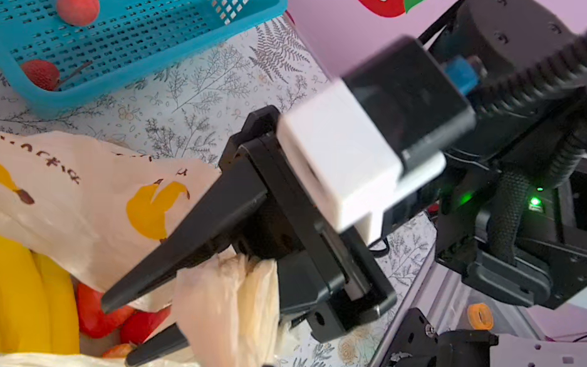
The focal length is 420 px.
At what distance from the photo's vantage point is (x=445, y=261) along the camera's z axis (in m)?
0.261

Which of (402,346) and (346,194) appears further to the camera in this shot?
(402,346)

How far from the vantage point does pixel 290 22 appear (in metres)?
0.750

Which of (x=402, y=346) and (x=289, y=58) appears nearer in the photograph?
(x=402, y=346)

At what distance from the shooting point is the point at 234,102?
0.562 m

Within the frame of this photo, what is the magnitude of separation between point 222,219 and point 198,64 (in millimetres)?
420

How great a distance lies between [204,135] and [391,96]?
42.6 centimetres

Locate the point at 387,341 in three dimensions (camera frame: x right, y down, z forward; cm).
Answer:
(11.8, 18.9, 58.0)

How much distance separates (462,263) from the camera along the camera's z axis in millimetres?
249

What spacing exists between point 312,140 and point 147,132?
15.77 inches

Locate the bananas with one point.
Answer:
[17,285]

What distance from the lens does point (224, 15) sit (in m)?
0.573

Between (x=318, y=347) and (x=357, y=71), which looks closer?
(x=357, y=71)

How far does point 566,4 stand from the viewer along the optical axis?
20.82 inches

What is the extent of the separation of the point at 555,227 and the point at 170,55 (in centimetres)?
33.1

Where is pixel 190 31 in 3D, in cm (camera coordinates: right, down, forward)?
(-14.3, -19.4, 55.0)

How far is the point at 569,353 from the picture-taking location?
41.3 centimetres

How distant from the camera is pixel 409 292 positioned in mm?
634
